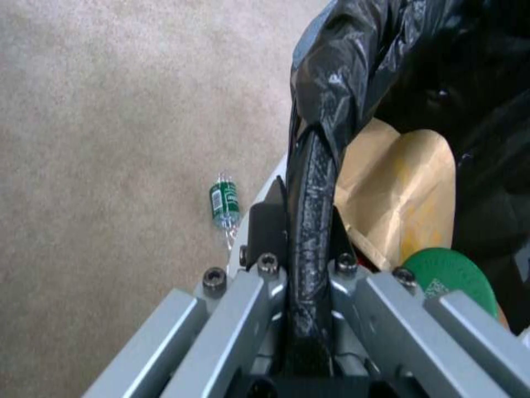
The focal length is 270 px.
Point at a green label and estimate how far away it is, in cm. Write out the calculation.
Pixel: (223, 194)
Edges: (210, 201), (236, 197)
Span in pixels = √((236 - 210)² + (201 - 197)²) = 26 px
True span ≈ 5.6 cm
Distance = focal length × true span / span in pixels = 270 × 5.6 / 26 = 58.2 cm
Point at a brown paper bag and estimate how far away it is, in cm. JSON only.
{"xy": [395, 192], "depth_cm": 14.5}
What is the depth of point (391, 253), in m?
0.136
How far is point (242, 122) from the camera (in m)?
0.768
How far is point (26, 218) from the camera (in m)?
0.464
